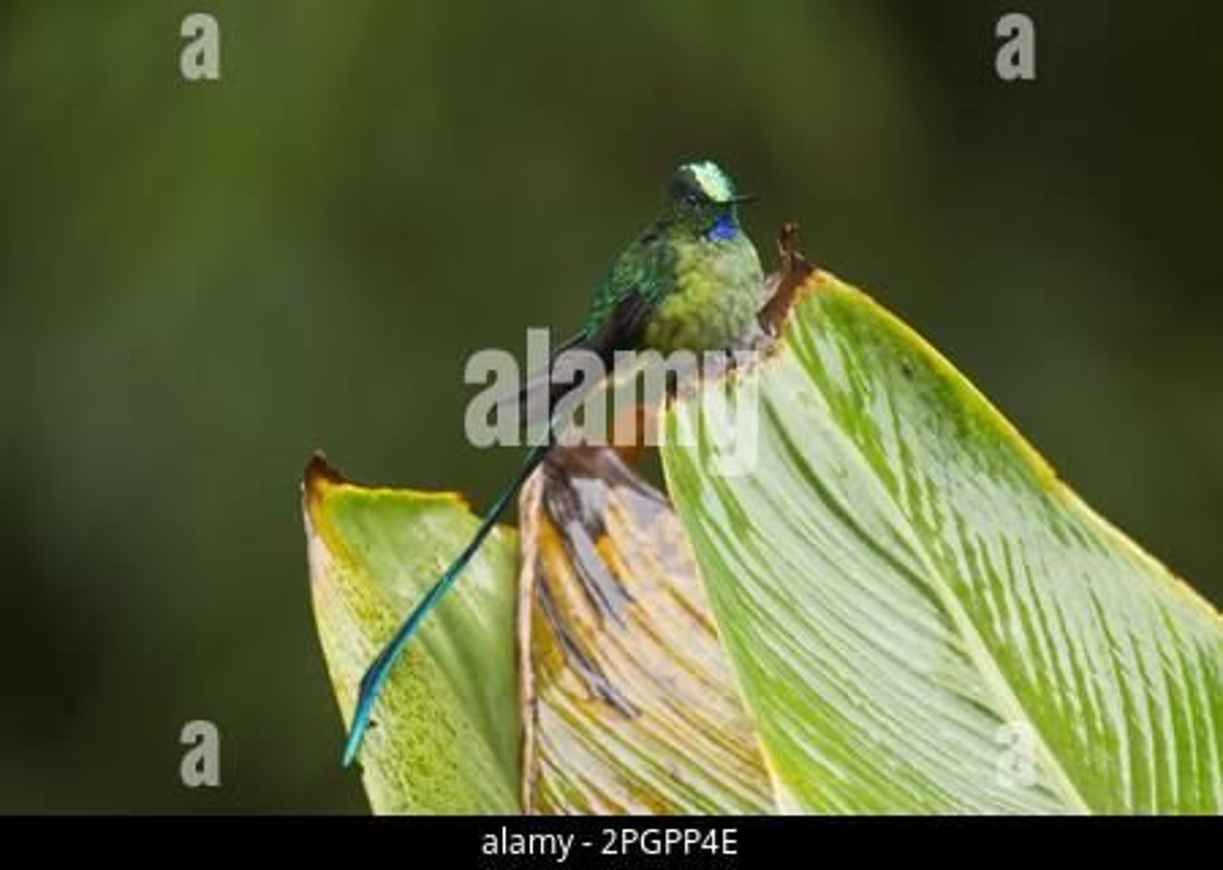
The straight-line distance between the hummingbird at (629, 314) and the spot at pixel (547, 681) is 9.1 cm.
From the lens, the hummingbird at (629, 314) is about 75.5 cm away.
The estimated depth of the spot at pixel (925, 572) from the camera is 69.3 cm.
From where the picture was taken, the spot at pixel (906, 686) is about 68.7 cm away.
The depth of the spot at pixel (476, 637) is 74.2 cm.
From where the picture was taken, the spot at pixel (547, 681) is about 73.2 cm away.
